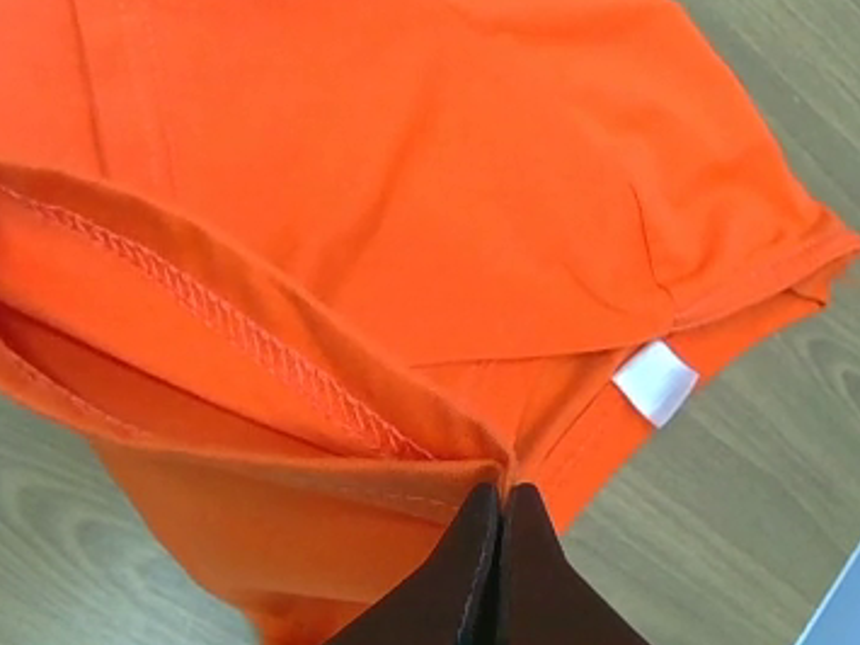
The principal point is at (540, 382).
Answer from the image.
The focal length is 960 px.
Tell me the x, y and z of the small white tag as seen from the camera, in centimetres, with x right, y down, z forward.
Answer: (4.5, -0.1, 36.9)
